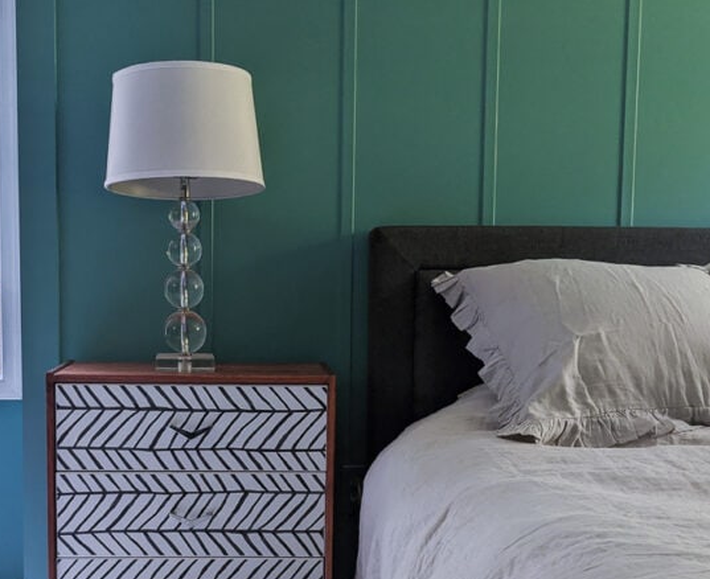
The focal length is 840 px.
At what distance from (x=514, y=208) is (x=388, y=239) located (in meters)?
0.41

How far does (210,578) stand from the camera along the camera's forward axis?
6.47 ft

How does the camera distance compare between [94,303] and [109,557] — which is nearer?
[109,557]

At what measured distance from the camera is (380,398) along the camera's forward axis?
2210 millimetres

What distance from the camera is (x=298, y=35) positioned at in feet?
7.72

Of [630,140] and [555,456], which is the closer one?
[555,456]

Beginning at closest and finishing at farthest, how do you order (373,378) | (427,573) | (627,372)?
(427,573), (627,372), (373,378)

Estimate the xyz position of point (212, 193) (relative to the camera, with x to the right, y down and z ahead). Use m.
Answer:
(-0.37, -0.25, 2.24)

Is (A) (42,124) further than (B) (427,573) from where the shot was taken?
Yes

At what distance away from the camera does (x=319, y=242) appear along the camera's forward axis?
2.37 m

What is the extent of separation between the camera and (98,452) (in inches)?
77.1

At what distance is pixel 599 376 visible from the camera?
169 centimetres

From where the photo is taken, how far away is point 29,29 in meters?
2.31

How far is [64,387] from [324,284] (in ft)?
2.46

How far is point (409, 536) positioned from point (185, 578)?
0.73m

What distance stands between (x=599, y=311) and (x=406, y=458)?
518 mm

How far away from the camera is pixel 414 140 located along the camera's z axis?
7.77 ft

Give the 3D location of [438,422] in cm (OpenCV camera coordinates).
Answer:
(19, 30, 191)

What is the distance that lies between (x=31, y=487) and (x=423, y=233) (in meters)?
1.26

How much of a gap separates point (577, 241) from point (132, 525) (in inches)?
52.8

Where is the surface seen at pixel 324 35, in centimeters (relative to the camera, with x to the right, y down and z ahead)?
(-8, -70, 236)

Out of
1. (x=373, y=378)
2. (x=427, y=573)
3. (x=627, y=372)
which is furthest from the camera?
(x=373, y=378)

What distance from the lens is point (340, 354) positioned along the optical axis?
2375 mm
